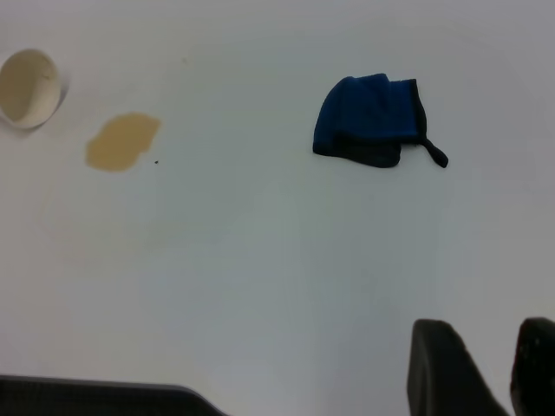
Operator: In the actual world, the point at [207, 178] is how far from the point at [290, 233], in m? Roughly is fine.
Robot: The distance is about 0.12 meters.
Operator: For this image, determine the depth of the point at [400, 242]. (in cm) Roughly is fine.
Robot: The point at [400, 242] sits about 54 centimeters away.
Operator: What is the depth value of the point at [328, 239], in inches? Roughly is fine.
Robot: Depth: 21 inches.
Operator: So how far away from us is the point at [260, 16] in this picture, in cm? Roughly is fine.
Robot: That's 74 centimeters.
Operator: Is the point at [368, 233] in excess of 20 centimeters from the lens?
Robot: yes
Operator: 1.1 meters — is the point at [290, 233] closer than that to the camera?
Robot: yes
